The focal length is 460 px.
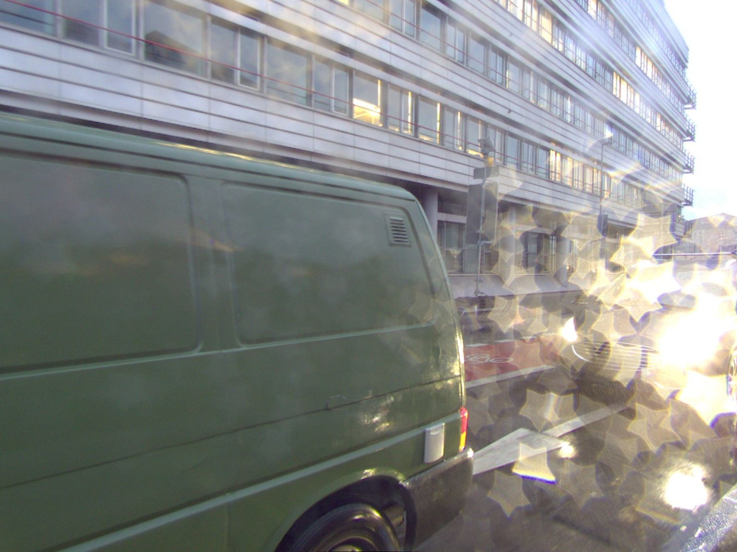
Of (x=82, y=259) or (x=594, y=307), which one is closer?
(x=82, y=259)

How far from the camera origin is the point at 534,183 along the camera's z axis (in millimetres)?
21545

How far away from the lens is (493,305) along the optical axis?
51.9 feet

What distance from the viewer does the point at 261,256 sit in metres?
1.39

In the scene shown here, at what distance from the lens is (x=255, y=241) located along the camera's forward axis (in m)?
1.43

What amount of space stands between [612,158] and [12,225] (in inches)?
1280

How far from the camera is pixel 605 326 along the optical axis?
5.29m

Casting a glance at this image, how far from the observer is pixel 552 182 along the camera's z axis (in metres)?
22.8

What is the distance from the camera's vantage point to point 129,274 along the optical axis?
3.86ft

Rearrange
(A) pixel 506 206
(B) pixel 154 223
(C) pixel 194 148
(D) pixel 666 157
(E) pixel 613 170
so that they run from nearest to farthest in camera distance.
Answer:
1. (B) pixel 154 223
2. (C) pixel 194 148
3. (A) pixel 506 206
4. (E) pixel 613 170
5. (D) pixel 666 157

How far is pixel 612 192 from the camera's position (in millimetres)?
29435

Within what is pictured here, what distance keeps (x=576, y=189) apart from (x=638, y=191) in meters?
12.0

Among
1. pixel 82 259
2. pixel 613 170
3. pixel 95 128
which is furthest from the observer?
pixel 613 170

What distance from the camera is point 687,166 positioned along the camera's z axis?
154 ft

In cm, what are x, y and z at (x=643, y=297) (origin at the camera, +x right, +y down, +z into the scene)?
(439, 33, 727)

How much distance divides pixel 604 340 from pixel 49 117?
577 centimetres

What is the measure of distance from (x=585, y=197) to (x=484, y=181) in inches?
526

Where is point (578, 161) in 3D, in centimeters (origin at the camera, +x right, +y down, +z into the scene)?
(1162, -610, 2517)

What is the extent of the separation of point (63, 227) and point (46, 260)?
0.08 meters

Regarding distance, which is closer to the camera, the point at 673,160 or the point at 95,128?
the point at 95,128

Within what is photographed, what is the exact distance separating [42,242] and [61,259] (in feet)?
0.17

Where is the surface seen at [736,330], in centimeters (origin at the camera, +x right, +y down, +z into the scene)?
(429, 61, 532)
